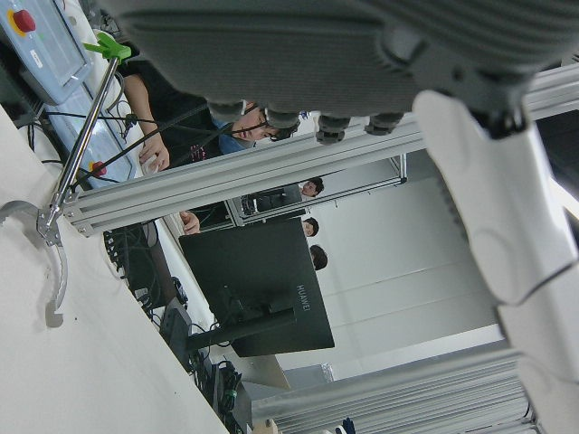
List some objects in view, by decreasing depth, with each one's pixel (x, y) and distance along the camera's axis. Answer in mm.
black computer monitor: [260, 282]; 1133 mm
green plastic clip: [109, 48]; 993 mm

